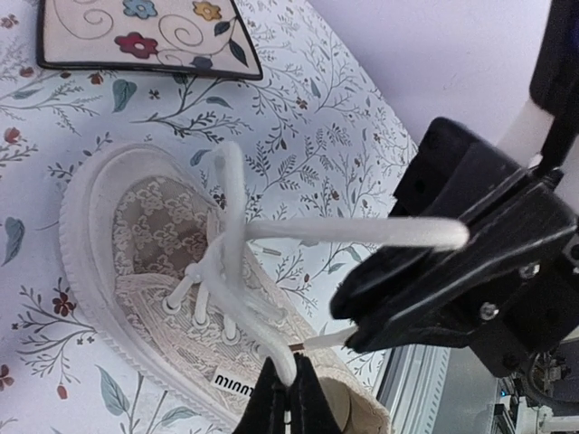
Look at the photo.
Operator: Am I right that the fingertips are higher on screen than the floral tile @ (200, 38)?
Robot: no
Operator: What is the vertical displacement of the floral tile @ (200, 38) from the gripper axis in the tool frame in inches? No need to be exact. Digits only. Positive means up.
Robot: 5
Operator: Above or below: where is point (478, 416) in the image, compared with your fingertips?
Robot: below
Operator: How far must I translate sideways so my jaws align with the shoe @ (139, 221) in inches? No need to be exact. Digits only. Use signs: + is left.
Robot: 3
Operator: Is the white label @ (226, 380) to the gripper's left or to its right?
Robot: left
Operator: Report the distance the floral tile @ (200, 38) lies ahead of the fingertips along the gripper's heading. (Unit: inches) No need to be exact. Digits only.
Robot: 10
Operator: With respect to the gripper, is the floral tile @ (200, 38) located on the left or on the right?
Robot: left
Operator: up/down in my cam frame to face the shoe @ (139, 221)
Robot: up
